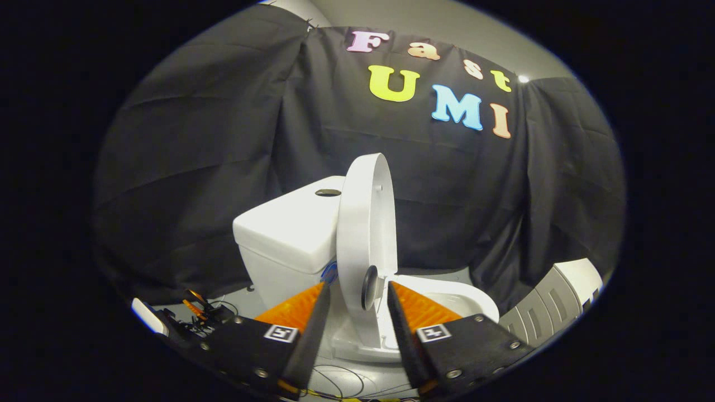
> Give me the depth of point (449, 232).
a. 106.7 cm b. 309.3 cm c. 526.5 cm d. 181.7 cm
a
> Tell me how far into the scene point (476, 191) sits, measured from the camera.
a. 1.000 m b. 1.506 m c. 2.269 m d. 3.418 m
a
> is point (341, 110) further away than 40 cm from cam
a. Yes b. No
a
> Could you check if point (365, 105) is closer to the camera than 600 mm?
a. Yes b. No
b
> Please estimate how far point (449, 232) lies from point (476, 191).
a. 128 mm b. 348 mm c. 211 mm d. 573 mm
b
